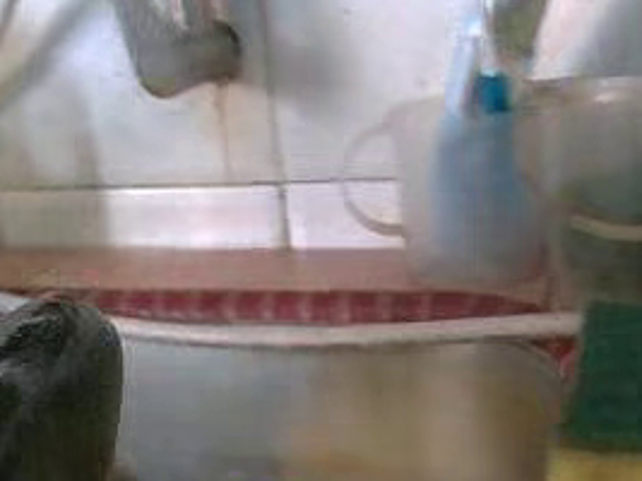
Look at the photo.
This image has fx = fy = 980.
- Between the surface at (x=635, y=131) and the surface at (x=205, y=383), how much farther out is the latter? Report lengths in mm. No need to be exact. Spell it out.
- One hundred twenty-five millimetres.
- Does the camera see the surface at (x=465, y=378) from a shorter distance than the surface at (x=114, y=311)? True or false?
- True.
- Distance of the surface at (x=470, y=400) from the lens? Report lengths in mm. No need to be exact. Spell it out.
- Four hundred twenty-seven millimetres.
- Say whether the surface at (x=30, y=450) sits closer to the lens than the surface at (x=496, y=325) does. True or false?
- True.
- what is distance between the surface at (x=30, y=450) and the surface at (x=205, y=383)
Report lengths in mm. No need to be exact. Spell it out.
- Four hundred fifteen millimetres.
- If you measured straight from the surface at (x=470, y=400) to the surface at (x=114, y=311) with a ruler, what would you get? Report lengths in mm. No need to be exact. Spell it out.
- One hundred ninety millimetres.
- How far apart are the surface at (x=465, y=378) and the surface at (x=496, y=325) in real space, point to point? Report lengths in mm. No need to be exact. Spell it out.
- Thirty-five millimetres.
